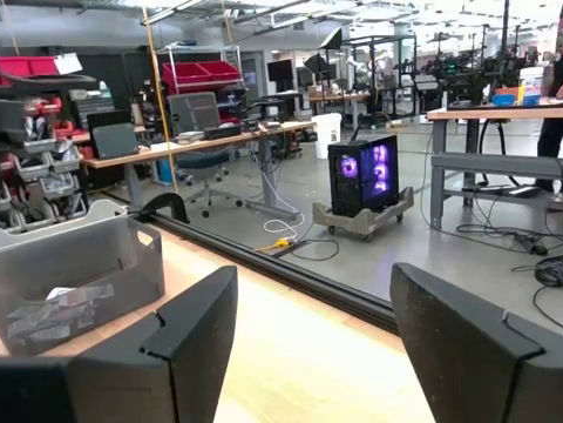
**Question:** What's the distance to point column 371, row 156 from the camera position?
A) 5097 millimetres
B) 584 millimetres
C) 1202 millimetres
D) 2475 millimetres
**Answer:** D)

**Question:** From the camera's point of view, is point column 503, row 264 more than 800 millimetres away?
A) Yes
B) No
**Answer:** A)

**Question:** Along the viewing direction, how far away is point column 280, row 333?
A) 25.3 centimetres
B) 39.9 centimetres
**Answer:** B)

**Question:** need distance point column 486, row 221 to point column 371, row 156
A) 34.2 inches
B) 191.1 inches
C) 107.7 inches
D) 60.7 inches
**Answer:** A)

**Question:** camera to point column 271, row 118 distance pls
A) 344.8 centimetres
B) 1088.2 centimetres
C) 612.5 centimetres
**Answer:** A)

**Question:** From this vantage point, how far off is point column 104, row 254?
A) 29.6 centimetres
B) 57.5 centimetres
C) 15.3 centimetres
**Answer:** B)

